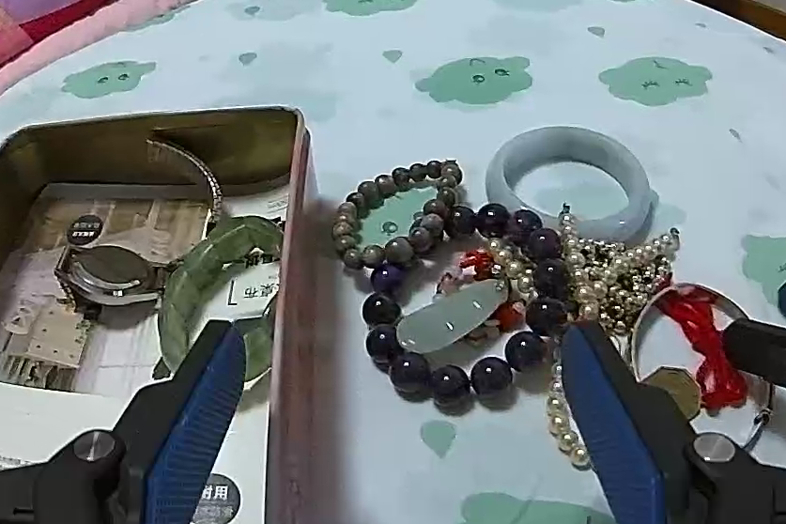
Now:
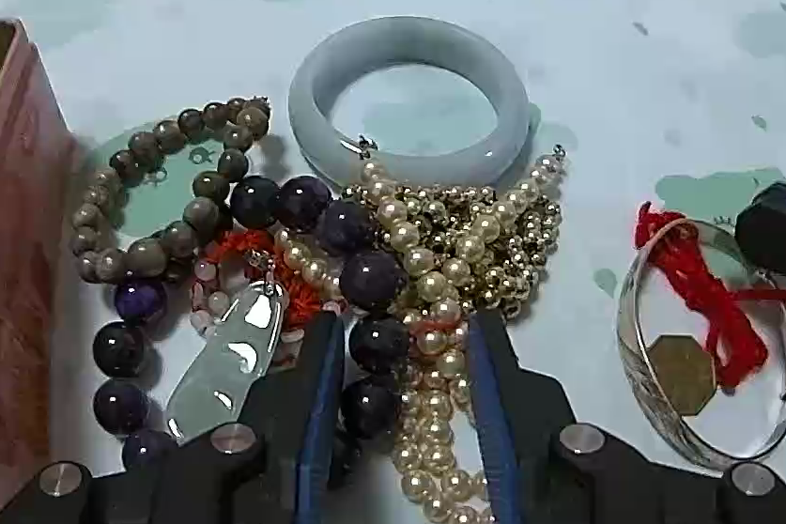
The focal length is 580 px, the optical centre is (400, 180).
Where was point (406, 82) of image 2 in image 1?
[564, 173]
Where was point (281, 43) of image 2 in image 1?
[474, 142]
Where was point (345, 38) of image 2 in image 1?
[523, 140]
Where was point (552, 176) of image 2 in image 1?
[669, 246]
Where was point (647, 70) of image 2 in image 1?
[738, 166]
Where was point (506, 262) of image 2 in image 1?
[630, 289]
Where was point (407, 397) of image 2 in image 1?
[568, 369]
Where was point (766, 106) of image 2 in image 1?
out of view
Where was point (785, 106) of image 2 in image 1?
out of view
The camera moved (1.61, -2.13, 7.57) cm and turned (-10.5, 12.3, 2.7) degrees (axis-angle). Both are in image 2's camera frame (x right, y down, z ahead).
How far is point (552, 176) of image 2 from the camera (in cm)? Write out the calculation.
Match in image 1: (669, 246)
Lens distortion: too large to triangulate
Depth by eye ≈ 16.9 cm
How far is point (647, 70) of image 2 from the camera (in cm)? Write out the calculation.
Match in image 1: (738, 166)
Lens distortion: too large to triangulate
Depth by eye ≈ 20.3 cm
